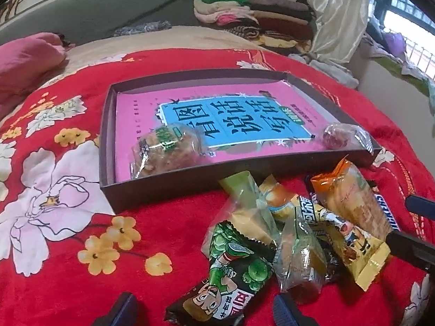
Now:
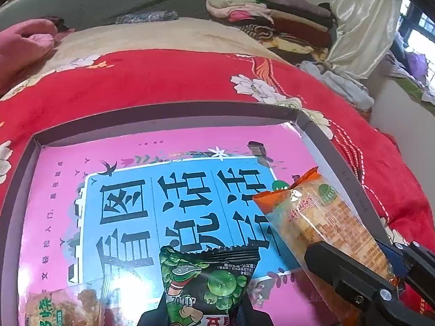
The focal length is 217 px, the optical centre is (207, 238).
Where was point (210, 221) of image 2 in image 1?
[247, 117]
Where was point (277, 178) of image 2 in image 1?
[281, 105]
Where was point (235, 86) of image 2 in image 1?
[241, 67]
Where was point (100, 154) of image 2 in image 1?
[164, 96]
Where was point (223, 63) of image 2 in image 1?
[226, 55]
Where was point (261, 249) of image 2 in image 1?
[280, 128]
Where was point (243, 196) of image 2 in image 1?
[263, 110]
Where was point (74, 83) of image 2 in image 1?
[115, 70]
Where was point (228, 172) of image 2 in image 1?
[251, 101]
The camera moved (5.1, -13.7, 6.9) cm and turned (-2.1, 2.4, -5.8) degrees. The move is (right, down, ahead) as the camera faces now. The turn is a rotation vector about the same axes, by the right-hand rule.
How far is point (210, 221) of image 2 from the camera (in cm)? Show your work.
Same point in image 1: (247, 117)
Lens distortion: too large to triangulate
Depth by eye ≈ 15.7 cm
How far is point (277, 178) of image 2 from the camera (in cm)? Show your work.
Same point in image 1: (281, 105)
Lens distortion: too large to triangulate
Depth by eye ≈ 18.7 cm
